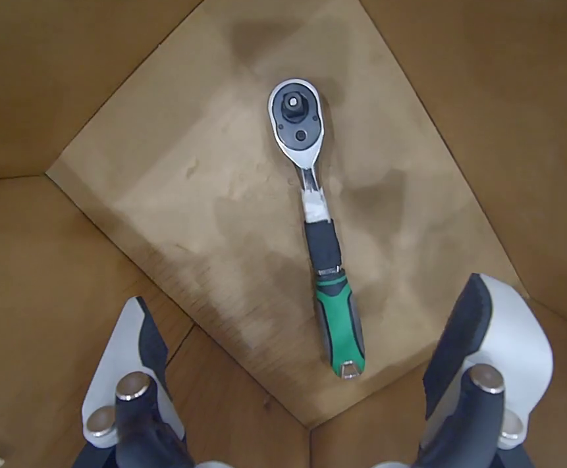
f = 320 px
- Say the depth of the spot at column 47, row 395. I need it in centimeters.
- Approximately 13.4cm.
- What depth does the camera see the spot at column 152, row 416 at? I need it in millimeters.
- Approximately 73mm.
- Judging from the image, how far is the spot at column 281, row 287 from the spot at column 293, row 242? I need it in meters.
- Approximately 0.036m.
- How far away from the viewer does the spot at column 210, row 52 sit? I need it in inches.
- Approximately 8.0in.
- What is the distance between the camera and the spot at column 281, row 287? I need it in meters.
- Approximately 0.236m.
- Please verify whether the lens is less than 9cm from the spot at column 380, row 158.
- No.
